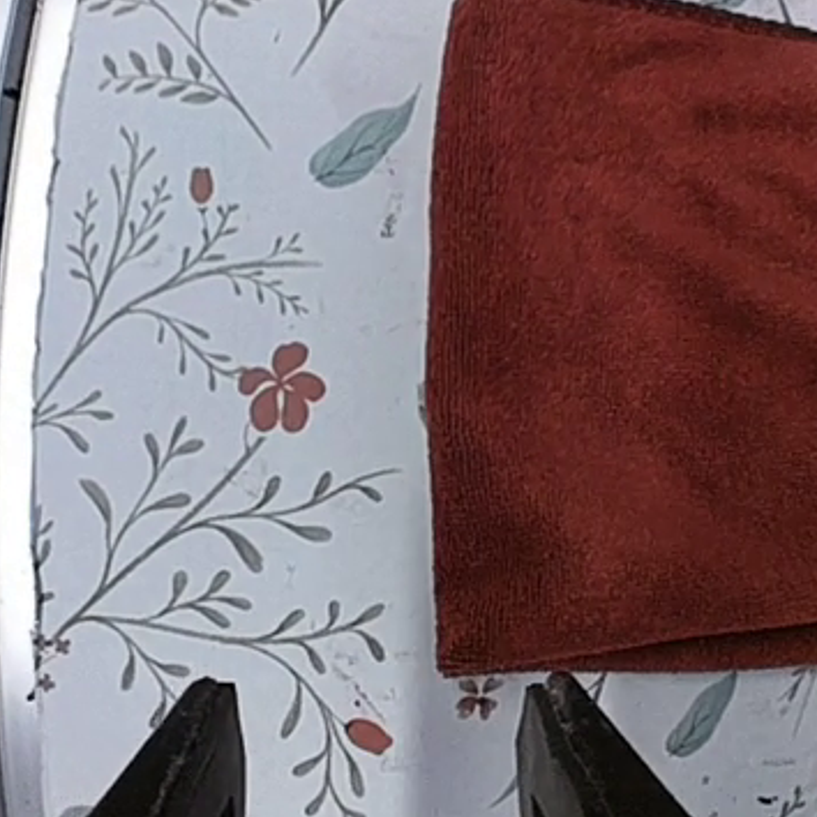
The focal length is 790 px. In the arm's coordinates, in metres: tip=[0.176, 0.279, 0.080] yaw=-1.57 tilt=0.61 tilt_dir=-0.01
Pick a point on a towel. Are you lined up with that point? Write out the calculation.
Towel: at (765, 388)
Where the gripper would land, going straight down: (378, 607)
Error right in the picture ≈ 0.085 m
Error up in the picture ≈ 0.043 m
Picture right, in the arm's axes = (cos(yaw), sin(yaw)) = (cos(-1.57), sin(-1.57)) = (0.001, -1.000)
Picture up, in the arm's axes = (-sin(yaw), cos(yaw)) = (1.000, 0.001)
Move = error right × picture right + error up × picture up = 0.085 × (0.001, -1.000) + 0.043 × (1.000, 0.001) = (0.043, -0.085) m
New position = tip + move = (0.176, 0.279) + (0.043, -0.085) = (0.219, 0.194) m
Distance to move = √(0.043² + (-0.085)²) = 0.095 m
Lined up (within 0.02 m)? 0.095 ≥ 0.02, so no
